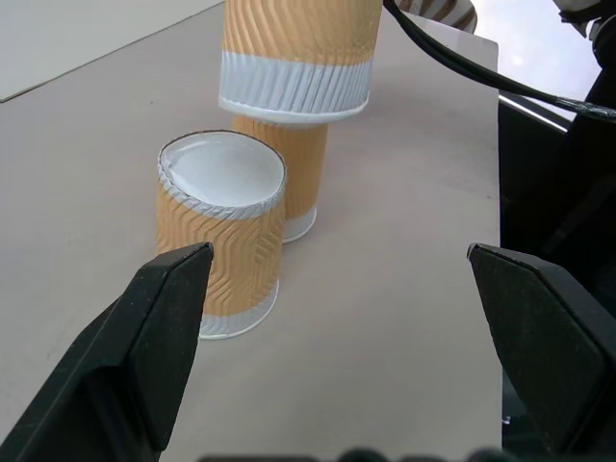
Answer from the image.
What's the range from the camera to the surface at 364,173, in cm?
30.4

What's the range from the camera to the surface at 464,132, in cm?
38.8

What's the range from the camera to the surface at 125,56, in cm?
35.9

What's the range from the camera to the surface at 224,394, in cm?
17.0

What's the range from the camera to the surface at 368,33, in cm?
14.5

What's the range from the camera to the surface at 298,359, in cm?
18.9

